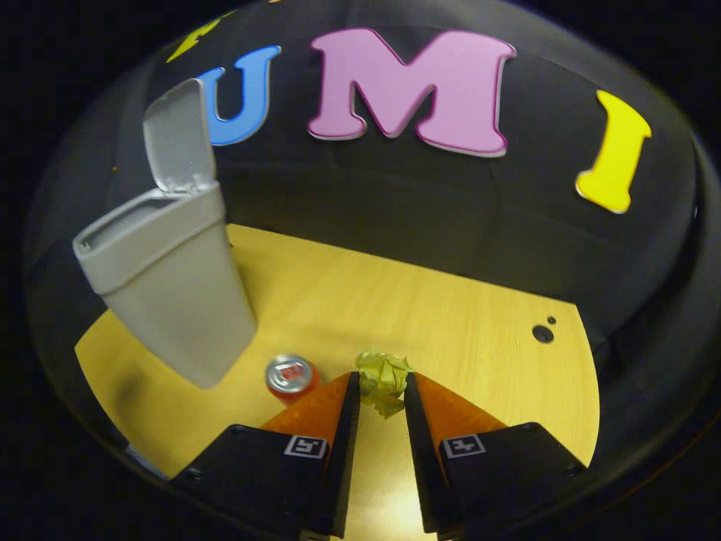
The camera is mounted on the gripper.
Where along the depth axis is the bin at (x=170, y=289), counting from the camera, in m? 0.193 meters
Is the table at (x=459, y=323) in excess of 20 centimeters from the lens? yes
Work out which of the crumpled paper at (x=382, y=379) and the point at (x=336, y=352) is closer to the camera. the crumpled paper at (x=382, y=379)
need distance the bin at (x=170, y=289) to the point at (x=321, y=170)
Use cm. 39.0 centimeters
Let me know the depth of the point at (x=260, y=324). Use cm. 40.4 centimeters
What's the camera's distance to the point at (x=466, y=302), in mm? 469 millimeters
